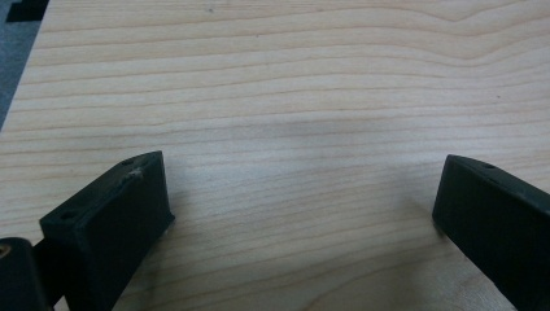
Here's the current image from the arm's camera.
**Question:** Distance of point column 173, row 152 from the lens?
1) 6.6 cm
2) 11.2 cm
**Answer:** 2)

**Question:** how far away is point column 286, row 187 from point column 57, row 119
1) 5.0 cm
2) 41.1 cm
3) 20.3 cm
4) 10.1 cm
**Answer:** 4)

**Question:** Check if point column 346, row 250 is closer to camera than point column 57, row 119.
1) Yes
2) No
**Answer:** 1)

**Question:** Please estimate how far point column 186, row 88 lies from point column 108, row 167.
1) 3.2 cm
2) 4.5 cm
**Answer:** 2)

**Question:** How far is point column 186, row 88 from where the picture was taken?
1) 5.1 cm
2) 8.0 cm
3) 12.4 cm
**Answer:** 3)

**Question:** Quick one: depth of point column 286, row 187?
1) 1.2 cm
2) 2.5 cm
3) 10.7 cm
4) 5.1 cm
**Answer:** 3)

**Question:** Would you say point column 61, row 172 lies more than 8 cm from where the camera is?
1) No
2) Yes
**Answer:** 2)

